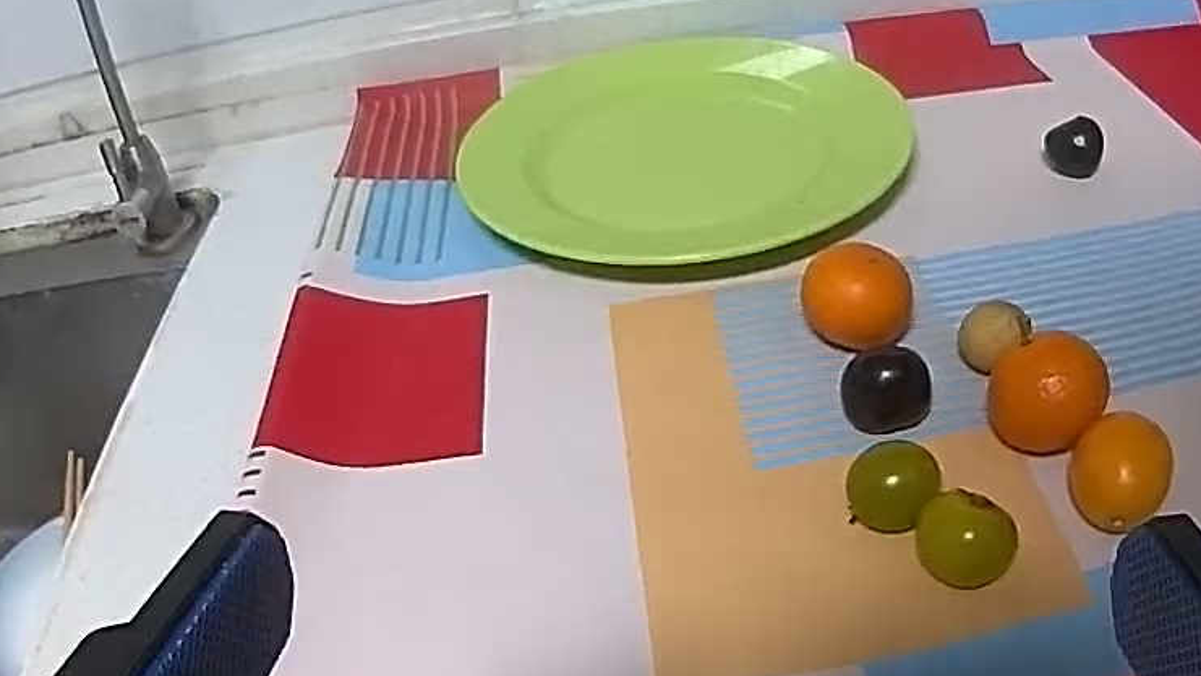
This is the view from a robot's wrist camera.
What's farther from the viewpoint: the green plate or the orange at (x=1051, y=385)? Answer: the green plate
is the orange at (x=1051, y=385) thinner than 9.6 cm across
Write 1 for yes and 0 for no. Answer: 1
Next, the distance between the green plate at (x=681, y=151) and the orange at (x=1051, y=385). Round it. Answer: 25 cm
